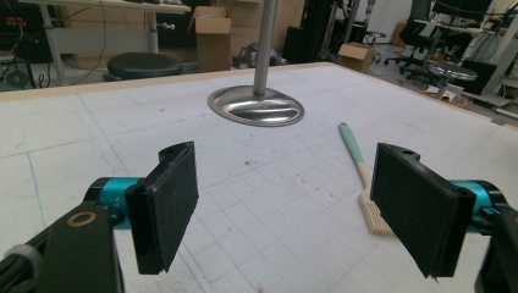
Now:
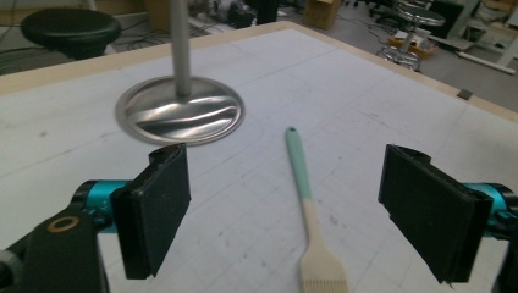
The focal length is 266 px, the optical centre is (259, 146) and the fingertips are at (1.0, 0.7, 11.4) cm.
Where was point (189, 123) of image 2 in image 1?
[264, 113]
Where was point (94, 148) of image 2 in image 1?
[198, 121]
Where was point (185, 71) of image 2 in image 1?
[263, 78]
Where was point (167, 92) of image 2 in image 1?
[247, 92]
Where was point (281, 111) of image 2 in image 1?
[333, 114]
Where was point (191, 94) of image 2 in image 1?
[264, 95]
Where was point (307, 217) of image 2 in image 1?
[362, 174]
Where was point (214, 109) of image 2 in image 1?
[281, 107]
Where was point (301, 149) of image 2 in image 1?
[353, 136]
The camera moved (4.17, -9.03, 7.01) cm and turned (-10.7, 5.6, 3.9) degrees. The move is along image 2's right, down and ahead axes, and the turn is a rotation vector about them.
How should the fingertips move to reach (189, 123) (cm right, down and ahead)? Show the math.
In image 1: (264, 113)
Lens distortion: small
Corrected for the turn = (264, 113) rotated by (10.7, -5.6, -3.9) degrees = (233, 61)
Disparity in y = 61 - 123 = -62 px
Pixels from centre = 61 - 146 = -85 px
Depth = (focal length * move down - pixels from centre * move ahead) / disparity = (266 * (-9.03) - (-85) * 7.01) / (-62) = (-2401.98 - (-595.85)) / (-62) = -1806.13 / (-62) = 29.1 cm
Right of the camera = (x - centre x) * depth / focal length = (189 - 259) * 29.1 / 266 = -7.7 cm
Down from the camera = (y - centre y) * depth / focal length = (123 - 146) * 29.1 / 266 = -2.5 cm
Offset = (right, down, depth) - fingertips = (-7.7, -2.5, 29.1) - (1.0, 0.7, 11.4) = (-8.7, -3.2, 17.7) cm
Between the fingers? no
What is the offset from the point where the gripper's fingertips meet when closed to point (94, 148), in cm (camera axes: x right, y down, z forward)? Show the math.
In image 1: (198, 121)
Lens distortion: small
Corrected for the turn = (198, 121) rotated by (10.7, -5.6, -3.9) degrees = (164, 73)
Disparity in y = 73 - 148 = -75 px
Pixels from centre = 73 - 146 = -73 px
Depth = (focal length * move down - pixels from centre * move ahead) / disparity = (266 * (-9.03) - (-73) * 7.01) / (-75) = (-2401.98 - (-511.73)) / (-75) = -1890.25 / (-75) = 25.2 cm
Right of the camera = (x - centre x) * depth / focal length = (94 - 259) * 25.2 / 266 = -15.6 cm
Down from the camera = (y - centre y) * depth / focal length = (148 - 146) * 25.2 / 266 = 0.2 cm
Offset = (right, down, depth) - fingertips = (-15.6, 0.2, 25.2) - (1.0, 0.7, 11.4) = (-16.6, -0.5, 13.8) cm
Between the fingers? no
